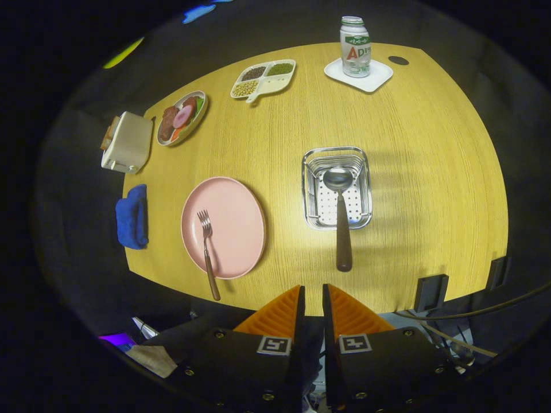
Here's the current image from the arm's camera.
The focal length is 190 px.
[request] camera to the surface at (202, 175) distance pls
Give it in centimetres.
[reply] about 39.0 centimetres
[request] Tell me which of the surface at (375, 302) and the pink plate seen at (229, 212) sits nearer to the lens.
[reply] the surface at (375, 302)
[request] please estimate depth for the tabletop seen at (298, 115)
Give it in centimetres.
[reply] about 32.0 centimetres
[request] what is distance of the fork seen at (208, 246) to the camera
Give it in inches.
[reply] about 14.3 inches
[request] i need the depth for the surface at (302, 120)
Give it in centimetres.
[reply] about 31.6 centimetres
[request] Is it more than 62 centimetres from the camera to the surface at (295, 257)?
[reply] no
